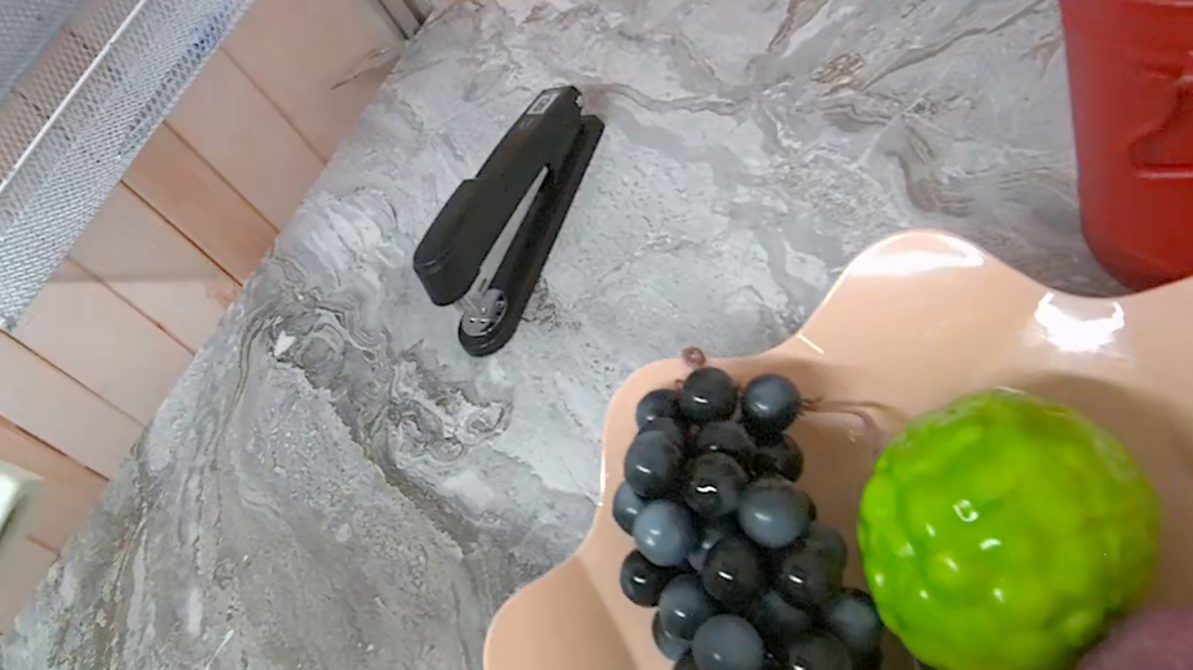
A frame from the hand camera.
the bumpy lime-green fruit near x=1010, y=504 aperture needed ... 68 mm
